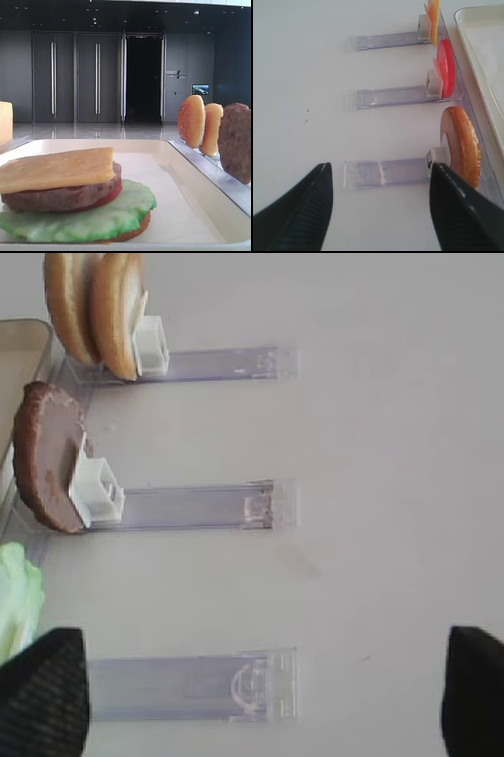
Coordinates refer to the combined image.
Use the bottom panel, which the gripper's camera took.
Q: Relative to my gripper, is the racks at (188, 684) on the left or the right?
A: Left.
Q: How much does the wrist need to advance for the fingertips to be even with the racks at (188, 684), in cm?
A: About 18.3 centimeters.
